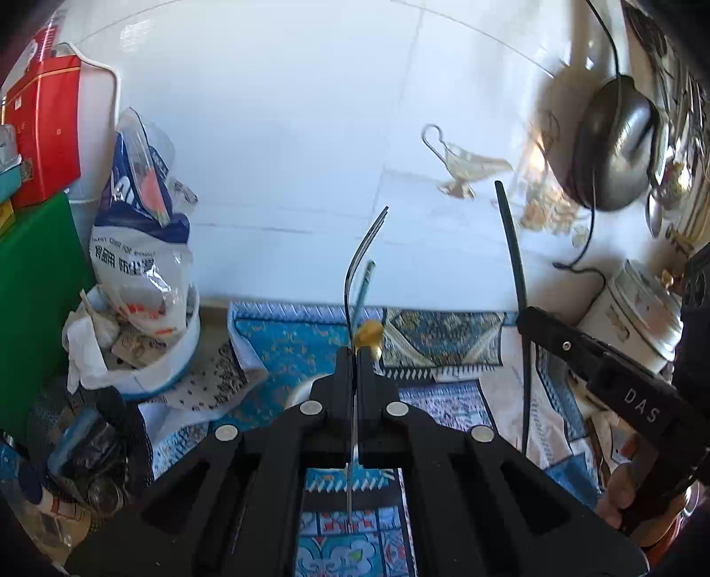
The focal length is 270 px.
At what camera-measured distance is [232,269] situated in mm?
351

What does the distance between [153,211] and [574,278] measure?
0.667 metres

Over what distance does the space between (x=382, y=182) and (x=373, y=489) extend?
361mm

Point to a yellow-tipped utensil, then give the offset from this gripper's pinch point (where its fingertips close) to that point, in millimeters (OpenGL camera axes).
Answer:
(368, 334), offset (14, -14, -142)

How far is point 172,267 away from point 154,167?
4.14 inches

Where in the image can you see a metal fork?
[364, 242]

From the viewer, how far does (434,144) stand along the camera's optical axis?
0.268m

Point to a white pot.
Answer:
(635,320)

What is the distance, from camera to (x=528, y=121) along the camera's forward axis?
0.243m

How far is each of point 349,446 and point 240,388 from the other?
266 mm

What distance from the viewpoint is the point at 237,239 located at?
12.71 inches

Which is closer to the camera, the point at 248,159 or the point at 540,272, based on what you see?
the point at 248,159

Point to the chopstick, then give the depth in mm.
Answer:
(517, 270), 157 mm

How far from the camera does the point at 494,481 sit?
4.6 cm

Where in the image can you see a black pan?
(613,147)

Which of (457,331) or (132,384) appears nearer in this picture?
(132,384)

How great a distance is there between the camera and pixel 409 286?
0.401 meters

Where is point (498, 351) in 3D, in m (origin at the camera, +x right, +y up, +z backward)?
(0.274, -0.126, -0.461)

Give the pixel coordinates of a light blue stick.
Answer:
[366, 280]

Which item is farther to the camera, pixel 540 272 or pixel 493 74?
pixel 540 272

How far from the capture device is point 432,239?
35.2 centimetres

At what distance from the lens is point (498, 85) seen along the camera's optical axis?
0.217 m

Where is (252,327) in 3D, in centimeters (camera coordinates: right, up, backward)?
(-15.7, -6.3, -39.5)
